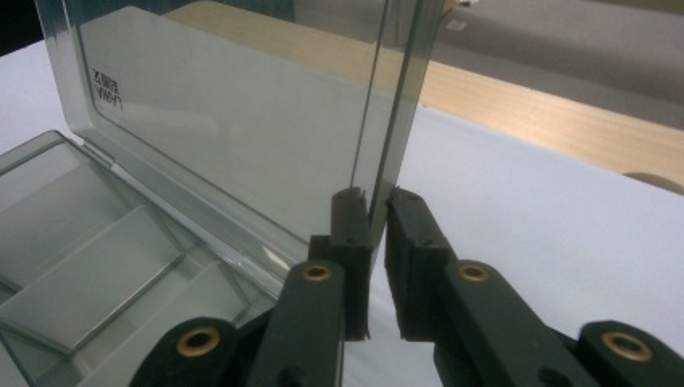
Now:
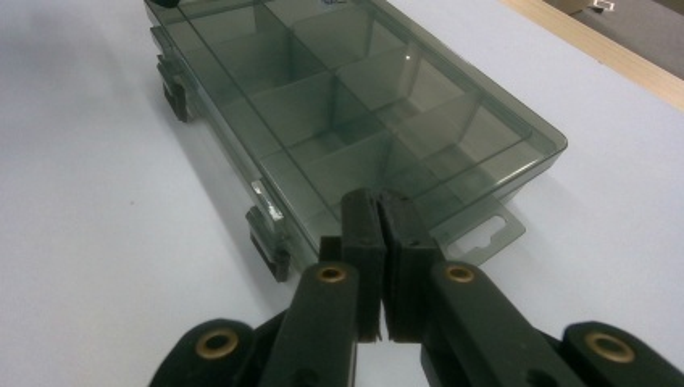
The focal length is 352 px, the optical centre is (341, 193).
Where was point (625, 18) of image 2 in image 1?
[491, 4]
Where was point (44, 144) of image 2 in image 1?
out of view
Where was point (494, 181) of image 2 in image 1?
out of view
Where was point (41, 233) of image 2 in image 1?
out of view
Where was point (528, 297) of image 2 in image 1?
out of view
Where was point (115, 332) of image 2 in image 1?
out of view
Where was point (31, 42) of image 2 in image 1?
out of view
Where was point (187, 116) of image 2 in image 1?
out of view
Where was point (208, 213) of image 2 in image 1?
out of view
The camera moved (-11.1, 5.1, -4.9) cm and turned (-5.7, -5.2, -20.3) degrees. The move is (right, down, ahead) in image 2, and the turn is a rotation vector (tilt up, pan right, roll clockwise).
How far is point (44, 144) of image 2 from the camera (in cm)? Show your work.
Same point in image 1: out of view, so can't triangulate
Depth ~ 19.2 cm
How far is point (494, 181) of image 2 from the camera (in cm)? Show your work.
Same point in image 1: out of view, so can't triangulate
Depth ~ 14.8 cm
